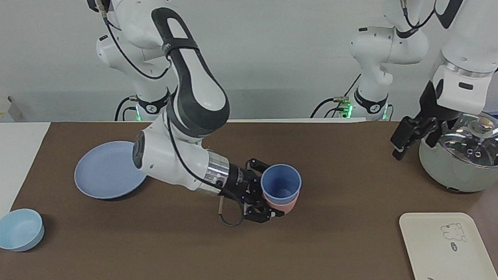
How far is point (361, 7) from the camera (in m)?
1.554
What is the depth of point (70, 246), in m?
0.953
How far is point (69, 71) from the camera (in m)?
1.748
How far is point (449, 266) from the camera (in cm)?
93.5
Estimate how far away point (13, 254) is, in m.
0.932
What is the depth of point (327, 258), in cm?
94.8
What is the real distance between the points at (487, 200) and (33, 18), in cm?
192.1
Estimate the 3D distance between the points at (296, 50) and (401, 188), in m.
0.972
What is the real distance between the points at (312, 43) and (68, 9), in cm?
109.0
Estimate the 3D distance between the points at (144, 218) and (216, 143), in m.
0.348
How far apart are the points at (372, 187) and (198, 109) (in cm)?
66.8
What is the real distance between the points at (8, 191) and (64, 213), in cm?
20.2
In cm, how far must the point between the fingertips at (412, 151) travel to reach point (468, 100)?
20.6
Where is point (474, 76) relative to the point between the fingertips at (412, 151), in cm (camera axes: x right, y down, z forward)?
1.5, -9.2, -18.7
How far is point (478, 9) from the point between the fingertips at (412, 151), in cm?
29.3
